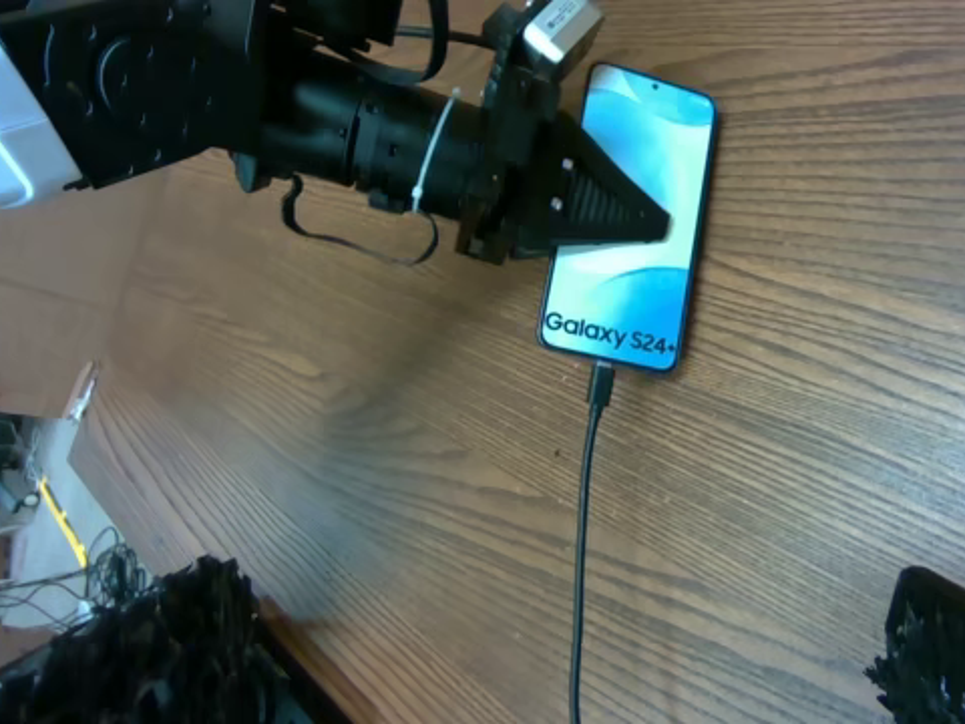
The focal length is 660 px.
**Question:** how far is the charger seen at <602, 387> in front of gripper along the direction its pointing
**Answer:** 24.1 cm.

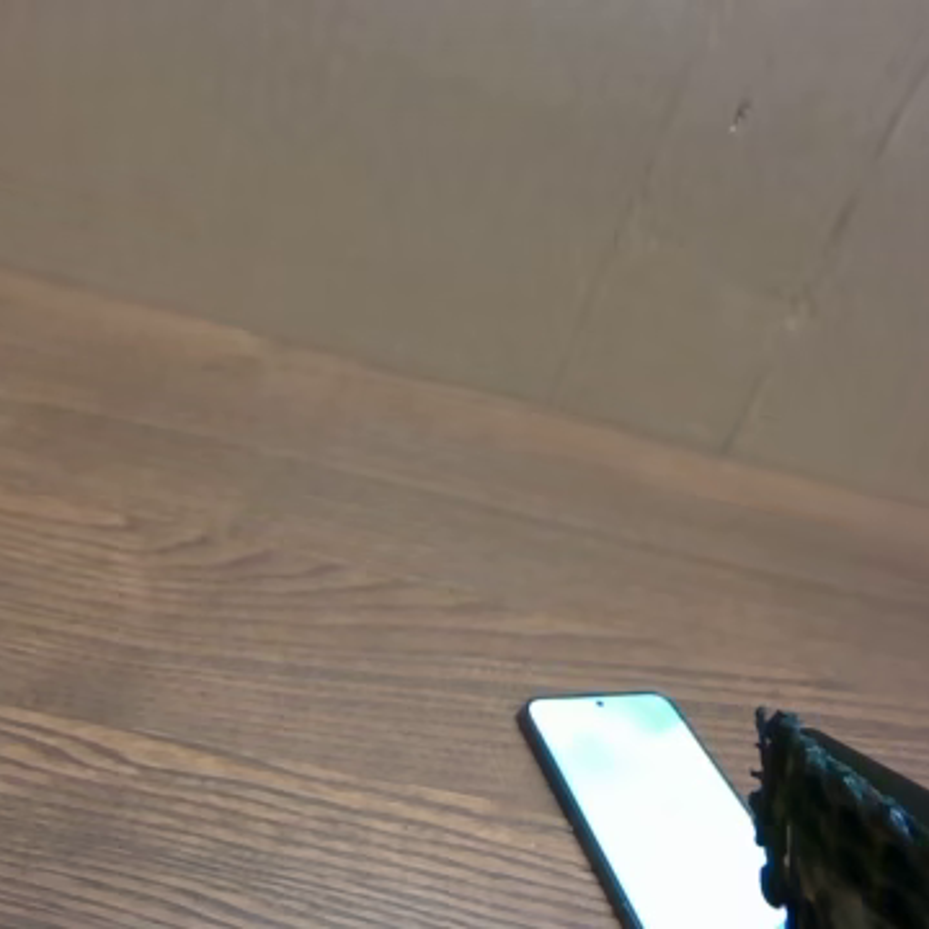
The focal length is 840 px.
**Question:** how far is the phone seen at <651, 801> in front of gripper along the direction its pointing
**Answer:** 15.9 cm.

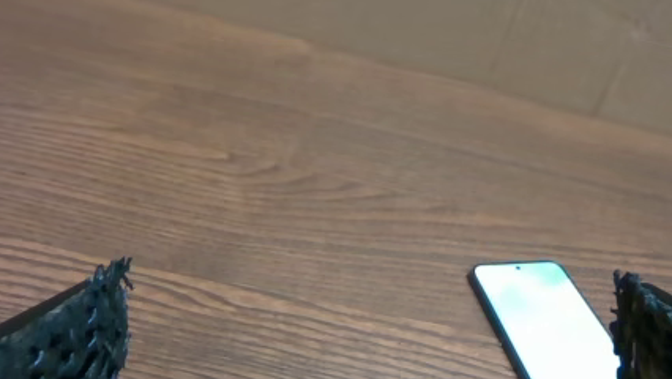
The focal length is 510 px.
**Question:** how far is the phone seen at <549, 329> in front of gripper along the direction its pointing
**Answer:** 15.8 cm.

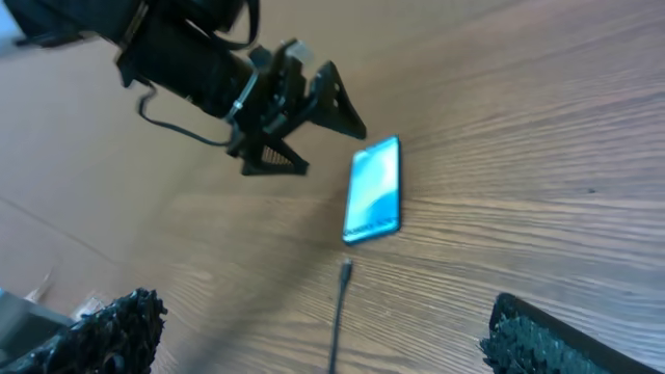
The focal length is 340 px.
**Question:** how far is the phone seen at <375, 192> in front of gripper along the direction its pointing
**Answer:** 30.6 cm.

